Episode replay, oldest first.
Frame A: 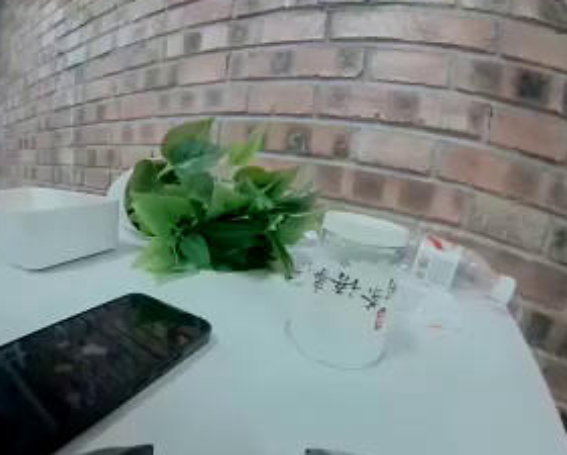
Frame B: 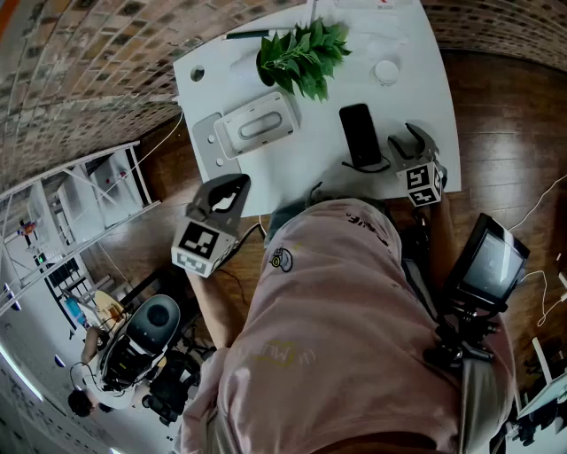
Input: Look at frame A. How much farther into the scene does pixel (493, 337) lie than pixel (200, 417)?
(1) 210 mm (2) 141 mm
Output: 2
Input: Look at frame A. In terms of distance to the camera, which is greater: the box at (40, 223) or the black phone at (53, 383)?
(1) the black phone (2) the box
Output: 2
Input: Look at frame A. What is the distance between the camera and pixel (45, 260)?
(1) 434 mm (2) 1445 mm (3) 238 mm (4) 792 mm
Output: 3
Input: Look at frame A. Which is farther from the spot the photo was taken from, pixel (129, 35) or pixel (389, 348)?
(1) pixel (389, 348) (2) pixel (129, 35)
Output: 2
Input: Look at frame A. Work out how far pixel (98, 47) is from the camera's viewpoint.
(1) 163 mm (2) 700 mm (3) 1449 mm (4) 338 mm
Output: 2
